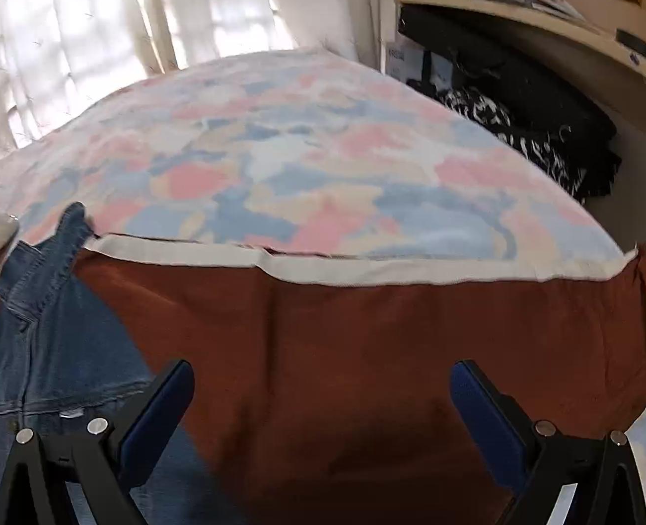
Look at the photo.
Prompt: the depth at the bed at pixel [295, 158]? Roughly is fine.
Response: Somewhere near 36cm.

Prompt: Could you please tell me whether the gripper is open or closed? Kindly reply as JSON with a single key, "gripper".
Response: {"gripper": "open"}

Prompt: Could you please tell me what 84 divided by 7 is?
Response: 84 divided by 7 is 12.

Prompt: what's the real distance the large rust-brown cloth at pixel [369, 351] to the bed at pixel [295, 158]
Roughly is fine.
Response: Somewhere around 27cm.

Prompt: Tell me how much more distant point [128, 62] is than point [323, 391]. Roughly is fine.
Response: It's 65cm farther away.

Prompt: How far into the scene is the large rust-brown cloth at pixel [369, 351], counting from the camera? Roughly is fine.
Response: The depth is 18cm.

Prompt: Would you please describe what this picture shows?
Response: Two dark gripper fingers reach toward a bed with a pastel patterned cover, a rust-brown cloth with a white edge and a blue denim garment, with curtains and a shelf or desk holding dark items behind.

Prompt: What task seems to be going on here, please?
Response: Possibly handling fabric on a bed

